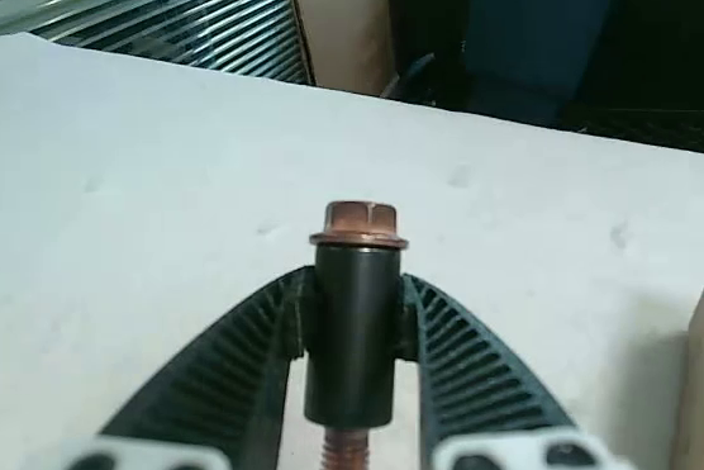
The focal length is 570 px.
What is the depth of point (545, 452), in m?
0.077
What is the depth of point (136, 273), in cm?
34.7
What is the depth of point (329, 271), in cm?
12.8
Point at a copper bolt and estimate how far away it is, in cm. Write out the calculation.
Pixel: (346, 445)
Endpoints: (321, 461), (367, 463)
Span in the image = √((367 - 321)² + (463 - 461)²) = 46 px
True span ≈ 1.0 cm
Distance from the camera = focal length × true span / span in the image = 570 × 1.0 / 46 = 12.4 cm
